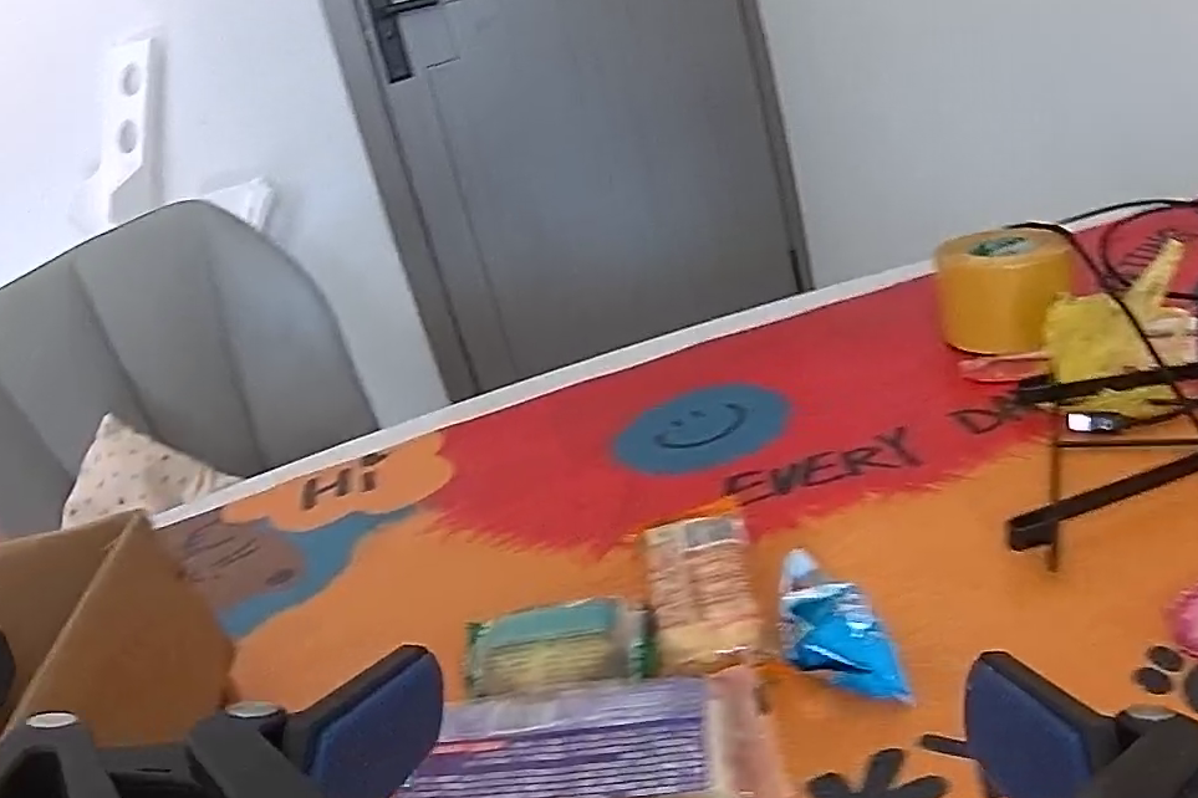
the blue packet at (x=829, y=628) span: 5.1 centimeters.
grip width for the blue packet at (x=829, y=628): 2.7 centimeters.
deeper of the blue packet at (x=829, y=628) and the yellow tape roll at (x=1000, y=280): The yellow tape roll.
